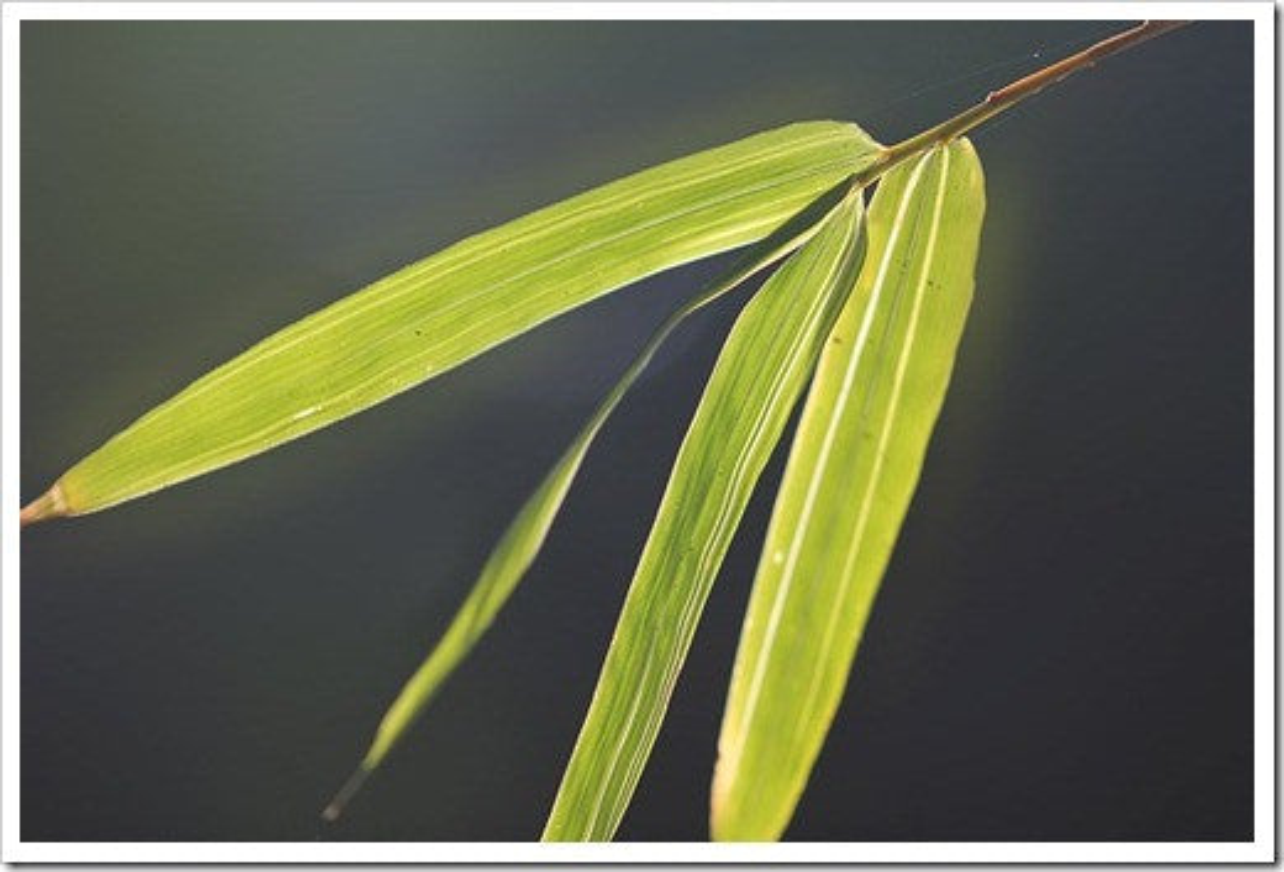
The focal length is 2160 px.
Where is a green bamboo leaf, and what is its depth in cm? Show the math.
Pixel: (460, 307)
Edges: (23, 515), (867, 137)
Size in pixels = √((867 − 23)² + (515 − 137)²) = 925 px
Actual size ≈ 11.4 cm
Depth = focal length × actual size ÷ size in pixels = 2160 × 11.4 ÷ 925 = 26.6 cm
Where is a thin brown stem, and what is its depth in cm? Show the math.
Pixel: (1023, 90)
Edges: (880, 161), (1188, 23)
Size in pixels = √((1188 − 880)² + (161 − 23)²) = 338 px
Actual size ≈ 3.9 cm
Depth = focal length × actual size ÷ size in pixels = 2160 × 3.9 ÷ 338 = 24.9 cm
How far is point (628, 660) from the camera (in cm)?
24.6
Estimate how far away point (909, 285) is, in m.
0.252
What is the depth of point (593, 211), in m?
0.271
